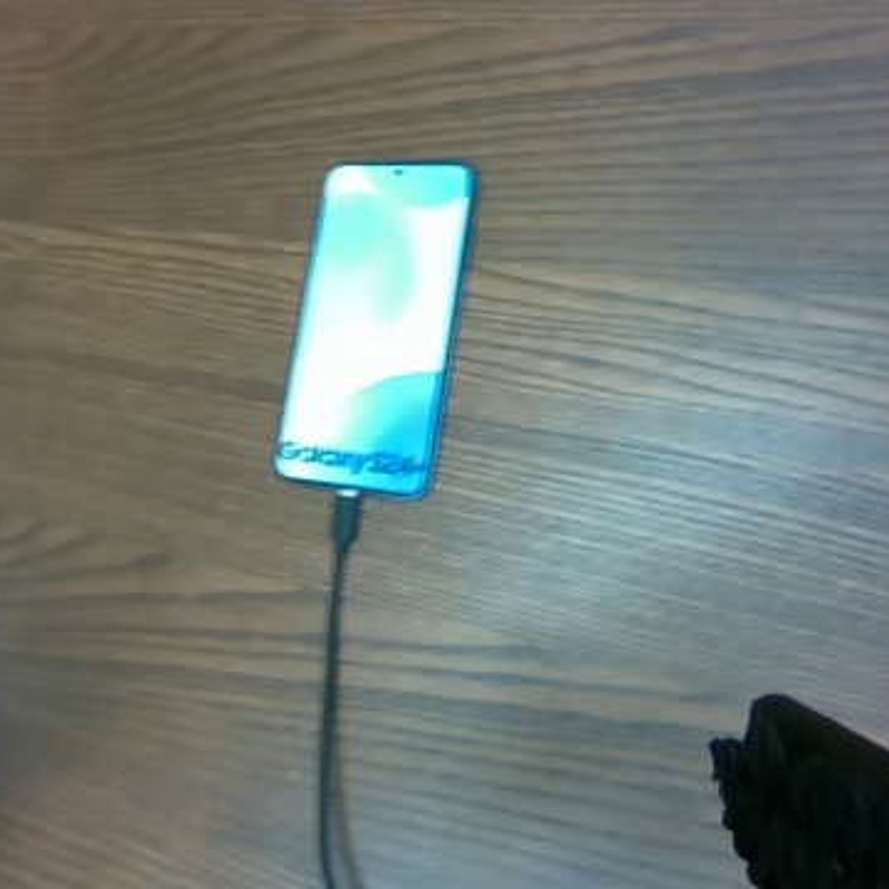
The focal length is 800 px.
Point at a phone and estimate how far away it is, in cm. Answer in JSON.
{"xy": [393, 235], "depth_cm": 37.8}
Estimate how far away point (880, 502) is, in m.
0.30
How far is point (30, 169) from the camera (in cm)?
46.9
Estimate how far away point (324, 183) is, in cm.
40.3
